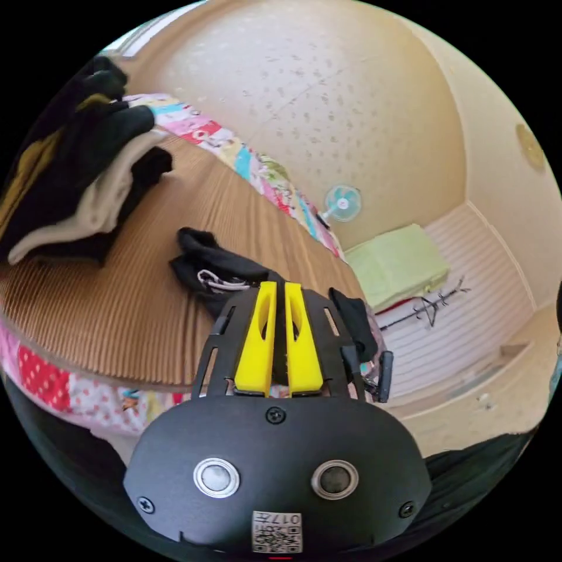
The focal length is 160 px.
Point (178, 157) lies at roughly 43 cm from the camera.
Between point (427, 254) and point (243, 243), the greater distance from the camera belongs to point (427, 254).
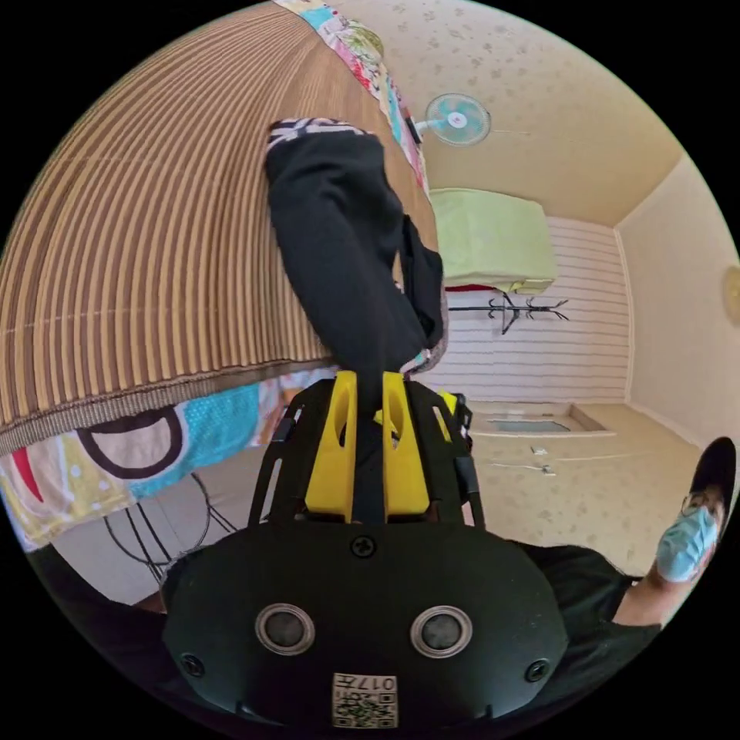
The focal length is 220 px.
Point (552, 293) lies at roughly 187 cm from the camera.
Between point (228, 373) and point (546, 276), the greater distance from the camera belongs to point (546, 276).
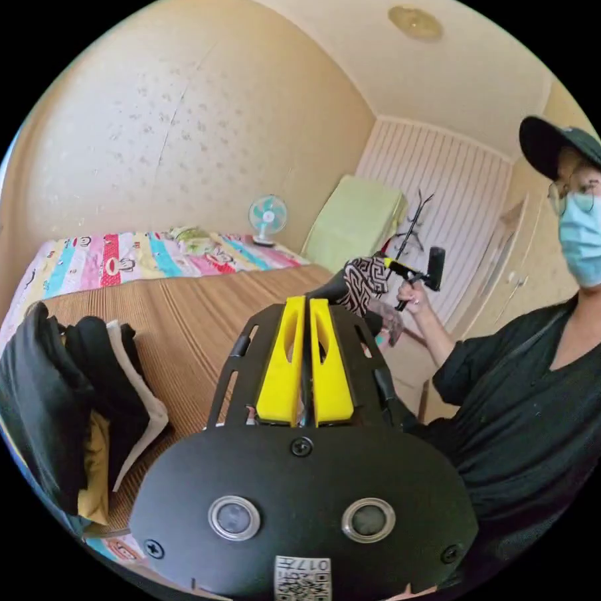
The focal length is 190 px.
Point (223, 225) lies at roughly 172 cm from the camera.
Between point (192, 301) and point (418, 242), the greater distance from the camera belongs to point (418, 242).
